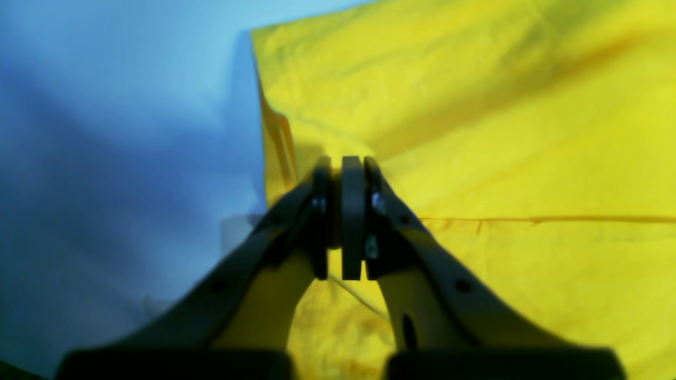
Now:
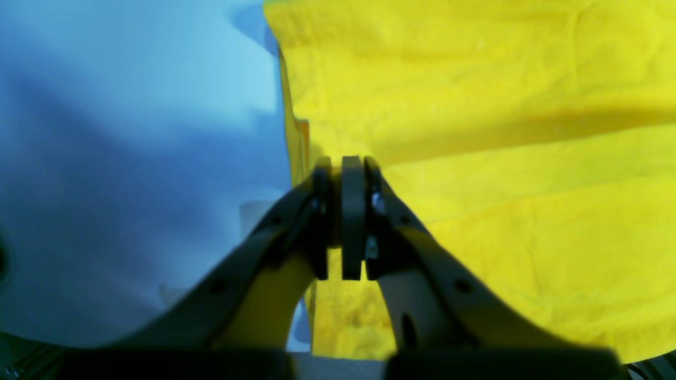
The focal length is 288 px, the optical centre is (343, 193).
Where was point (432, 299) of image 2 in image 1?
on the gripper
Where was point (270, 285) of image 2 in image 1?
on the gripper
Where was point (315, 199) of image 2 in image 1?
on the gripper
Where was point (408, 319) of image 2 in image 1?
on the gripper
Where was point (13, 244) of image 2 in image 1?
out of view
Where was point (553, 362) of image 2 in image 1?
on the gripper
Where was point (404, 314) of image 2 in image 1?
on the gripper
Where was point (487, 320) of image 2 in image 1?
on the gripper
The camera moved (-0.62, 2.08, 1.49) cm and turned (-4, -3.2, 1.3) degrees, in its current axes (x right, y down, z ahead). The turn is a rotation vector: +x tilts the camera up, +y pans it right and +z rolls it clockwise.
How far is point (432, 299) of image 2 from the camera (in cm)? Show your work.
Same point in image 1: it moves with the camera, so can't triangulate
Depth by eye ≈ 6.3 cm
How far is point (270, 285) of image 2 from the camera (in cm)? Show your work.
Same point in image 1: it moves with the camera, so can't triangulate
Depth by eye ≈ 7.3 cm
